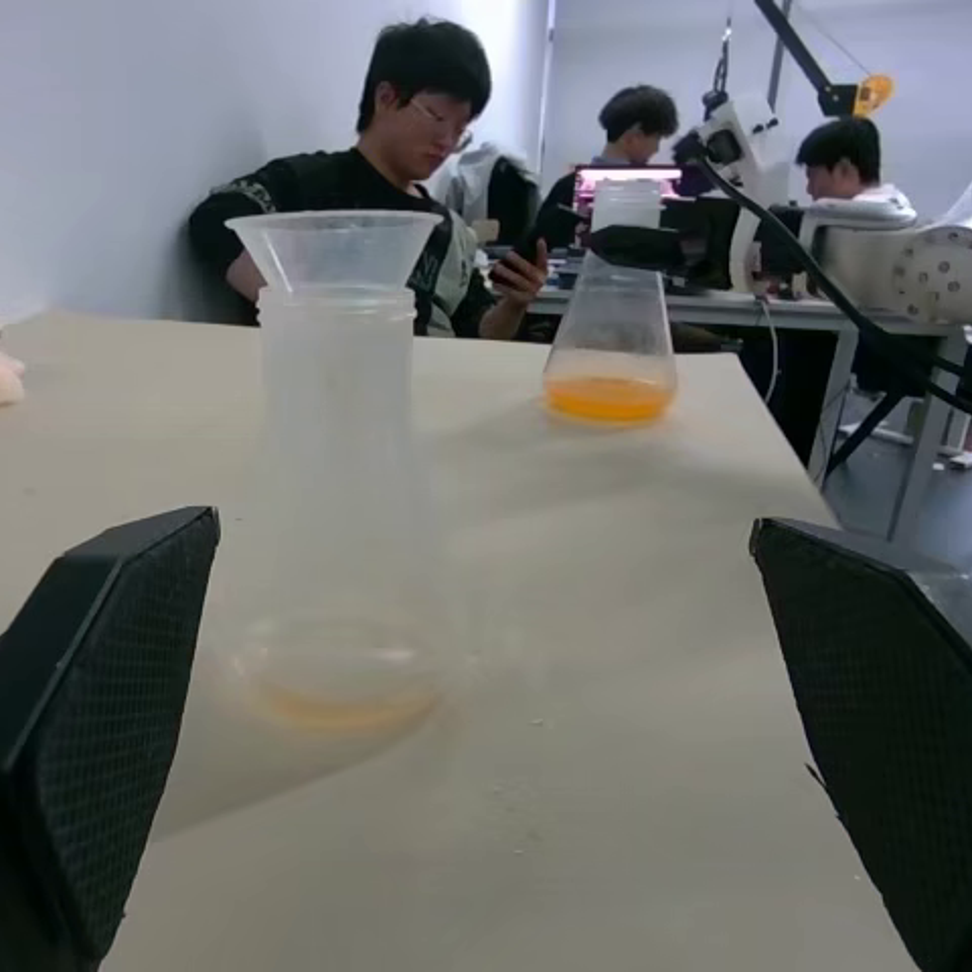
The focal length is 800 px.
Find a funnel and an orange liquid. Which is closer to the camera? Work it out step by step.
Funnel: at (345, 248), depth ≈ 19.6 cm
Orange liquid: at (584, 395), depth ≈ 50.4 cm
Compare the depths: 19.6 < 50.4
Closer: funnel
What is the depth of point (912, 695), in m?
0.069
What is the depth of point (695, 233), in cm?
43.0
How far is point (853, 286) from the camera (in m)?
0.444
